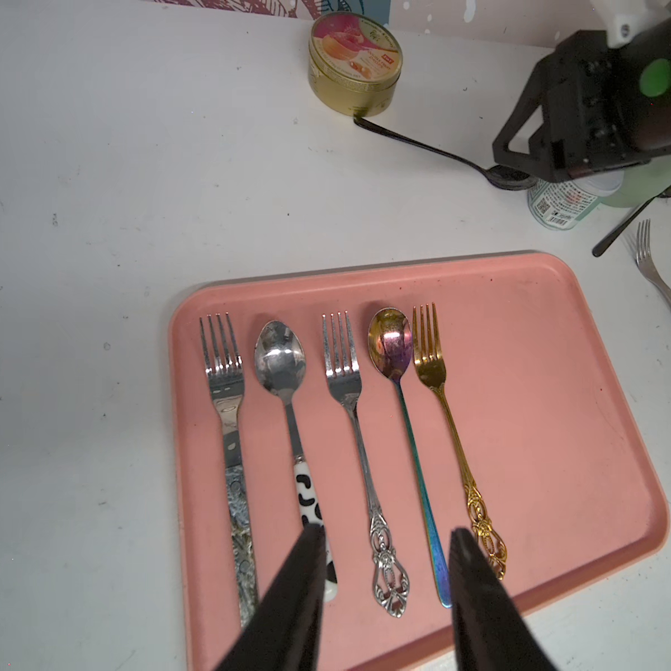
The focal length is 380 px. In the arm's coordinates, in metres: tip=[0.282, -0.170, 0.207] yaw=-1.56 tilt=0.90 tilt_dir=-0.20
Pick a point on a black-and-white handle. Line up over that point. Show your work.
Black-and-white handle: at (308, 499)
Going straight down, the gripper lands at: (319, 513)
Error right in the picture ≈ -0.009 m
Error up in the picture ≈ 0.009 m
Picture right, in the arm's axes = (cos(yaw), sin(yaw)) = (cos(-1.56), sin(-1.56)) = (0.011, -1.000)
Picture up, in the arm's axes = (-sin(yaw), cos(yaw)) = (1.000, 0.011)
Move = error right × picture right + error up × picture up = -0.009 × (0.011, -1.000) + 0.009 × (1.000, 0.011) = (0.009, 0.009) m
New position = tip + move = (0.282, -0.170) + (0.009, 0.009) = (0.291, -0.161) m
Distance to move = √(0.009² + 0.009²) = 0.013 m
Lined up to begin with (within 0.02 m)? 0.013 < 0.02, so yes
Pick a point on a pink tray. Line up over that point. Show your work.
Pink tray: at (557, 406)
Going straight down, the gripper lands at: (319, 513)
Error right in the picture ≈ 0.212 m
Error up in the picture ≈ 0.083 m
Picture right, in the arm's axes = (cos(yaw), sin(yaw)) = (cos(-1.56), sin(-1.56)) = (0.011, -1.000)
Picture up, in the arm's axes = (-sin(yaw), cos(yaw)) = (1.000, 0.011)
Move = error right × picture right + error up × picture up = 0.212 × (0.011, -1.000) + 0.083 × (1.000, 0.011) = (0.085, -0.211) m
New position = tip + move = (0.282, -0.170) + (0.085, -0.211) = (0.367, -0.381) m
Distance to move = √(0.085² + (-0.211)²) = 0.227 m
Lined up to begin with (within 0.02 m)? 0.227 ≥ 0.02, so no
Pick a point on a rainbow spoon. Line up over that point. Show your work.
Rainbow spoon: at (391, 341)
Going straight down, the gripper lands at: (319, 513)
Error right in the picture ≈ 0.046 m
Error up in the picture ≈ 0.119 m
Picture right, in the arm's axes = (cos(yaw), sin(yaw)) = (cos(-1.56), sin(-1.56)) = (0.011, -1.000)
Picture up, in the arm's axes = (-sin(yaw), cos(yaw)) = (1.000, 0.011)
Move = error right × picture right + error up × picture up = 0.046 × (0.011, -1.000) + 0.119 × (1.000, 0.011) = (0.120, -0.045) m
New position = tip + move = (0.282, -0.170) + (0.120, -0.045) = (0.402, -0.215) m
Distance to move = √(0.120² + (-0.045)²) = 0.128 m
Lined up to begin with (within 0.02 m)? 0.128 ≥ 0.02, so no
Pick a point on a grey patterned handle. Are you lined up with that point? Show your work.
Grey patterned handle: at (224, 382)
Going straight down, the gripper lands at: (319, 513)
Error right in the picture ≈ -0.076 m
Error up in the picture ≈ 0.085 m
Picture right, in the arm's axes = (cos(yaw), sin(yaw)) = (cos(-1.56), sin(-1.56)) = (0.011, -1.000)
Picture up, in the arm's axes = (-sin(yaw), cos(yaw)) = (1.000, 0.011)
Move = error right × picture right + error up × picture up = -0.076 × (0.011, -1.000) + 0.085 × (1.000, 0.011) = (0.084, 0.077) m
New position = tip + move = (0.282, -0.170) + (0.084, 0.077) = (0.366, -0.093) m
Distance to move = √(0.084² + 0.077²) = 0.114 m
Lined up (within 0.02 m)? 0.114 ≥ 0.02, so no
